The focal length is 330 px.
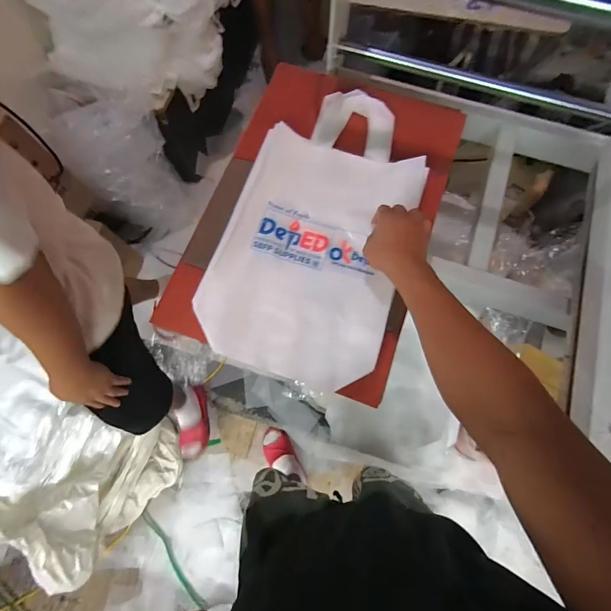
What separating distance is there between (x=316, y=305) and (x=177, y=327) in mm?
252

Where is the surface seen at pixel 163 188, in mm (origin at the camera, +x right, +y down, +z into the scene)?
(-592, -486, 1383)

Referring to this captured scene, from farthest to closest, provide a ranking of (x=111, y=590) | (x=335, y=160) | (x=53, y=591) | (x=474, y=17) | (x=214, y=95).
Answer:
(x=214, y=95) → (x=111, y=590) → (x=53, y=591) → (x=474, y=17) → (x=335, y=160)

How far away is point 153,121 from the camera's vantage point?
3.820ft

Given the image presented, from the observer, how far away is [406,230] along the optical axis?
47.6 centimetres

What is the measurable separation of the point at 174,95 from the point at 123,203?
461mm

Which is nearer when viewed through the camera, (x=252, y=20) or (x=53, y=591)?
(x=53, y=591)

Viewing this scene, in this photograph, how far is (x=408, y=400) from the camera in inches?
32.42

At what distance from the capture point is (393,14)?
4.170ft

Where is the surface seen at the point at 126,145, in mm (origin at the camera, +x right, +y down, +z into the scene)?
(-629, -563, 1170)

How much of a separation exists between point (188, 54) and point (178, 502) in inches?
66.53

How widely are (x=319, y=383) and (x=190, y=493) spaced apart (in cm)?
112.5

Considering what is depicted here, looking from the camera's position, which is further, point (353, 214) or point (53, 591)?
point (53, 591)

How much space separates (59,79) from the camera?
1133 mm

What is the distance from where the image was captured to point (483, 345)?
35.8 centimetres

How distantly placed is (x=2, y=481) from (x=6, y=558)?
19.85 inches

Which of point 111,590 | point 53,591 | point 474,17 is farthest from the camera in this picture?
point 111,590

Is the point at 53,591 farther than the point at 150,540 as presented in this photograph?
No

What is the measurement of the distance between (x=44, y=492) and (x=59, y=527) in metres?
0.123

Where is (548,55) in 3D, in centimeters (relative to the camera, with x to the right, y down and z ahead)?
(62.9, -64.7, 86.0)

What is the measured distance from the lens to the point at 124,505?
125.2 cm

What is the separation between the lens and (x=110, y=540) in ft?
4.210

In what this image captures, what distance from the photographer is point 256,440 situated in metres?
1.363
